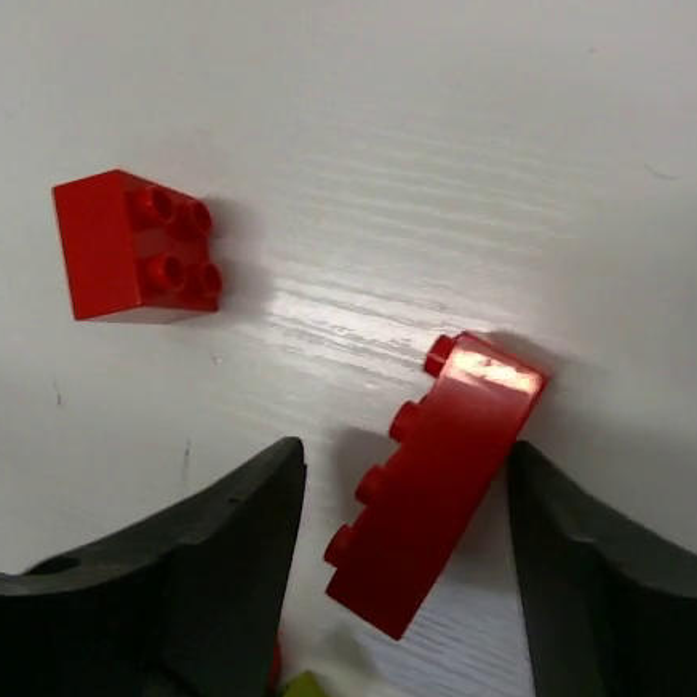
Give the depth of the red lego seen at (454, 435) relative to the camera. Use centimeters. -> 12.4 cm or so.
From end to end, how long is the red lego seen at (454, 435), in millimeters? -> 62 mm end to end.
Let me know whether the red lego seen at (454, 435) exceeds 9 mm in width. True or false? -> True
